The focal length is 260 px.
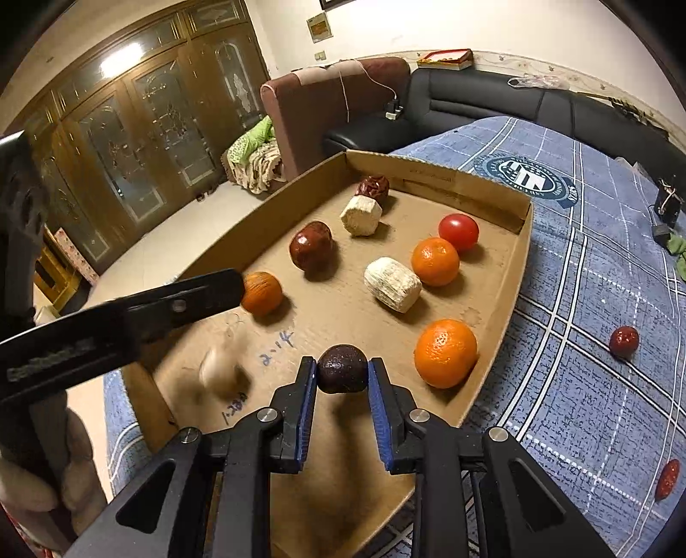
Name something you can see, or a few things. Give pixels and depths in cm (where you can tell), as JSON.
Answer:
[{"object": "tomato", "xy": [459, 232], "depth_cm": 17.3}, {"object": "dark red date", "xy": [342, 368], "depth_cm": 11.4}, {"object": "cardboard tray", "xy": [493, 202], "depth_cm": 19.2}, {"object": "blurred pale chunk", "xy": [221, 365], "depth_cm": 14.8}, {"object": "cloth", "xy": [579, 386]}]

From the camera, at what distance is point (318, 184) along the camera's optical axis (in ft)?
0.840

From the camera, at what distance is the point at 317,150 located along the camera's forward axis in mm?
1330

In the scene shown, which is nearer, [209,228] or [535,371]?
[535,371]

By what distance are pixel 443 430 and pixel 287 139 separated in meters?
1.467

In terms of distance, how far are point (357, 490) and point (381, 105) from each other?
1.724 metres

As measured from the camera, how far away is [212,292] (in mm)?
108

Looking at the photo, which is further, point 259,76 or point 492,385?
point 259,76

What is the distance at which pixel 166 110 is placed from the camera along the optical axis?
72.80 inches

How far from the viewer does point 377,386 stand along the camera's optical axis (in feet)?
0.317

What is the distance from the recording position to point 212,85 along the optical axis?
2.018 meters

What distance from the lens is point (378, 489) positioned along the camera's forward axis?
4.04 inches

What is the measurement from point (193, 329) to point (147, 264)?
2.443 metres

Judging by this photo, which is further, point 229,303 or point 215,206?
point 215,206

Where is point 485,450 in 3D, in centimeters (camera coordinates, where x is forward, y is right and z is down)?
(5.9, 4.3, 4.5)

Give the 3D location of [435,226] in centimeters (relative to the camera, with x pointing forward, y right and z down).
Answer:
(21.1, 8.3, -6.0)

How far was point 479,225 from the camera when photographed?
206 mm

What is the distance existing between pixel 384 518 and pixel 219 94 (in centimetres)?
347.4
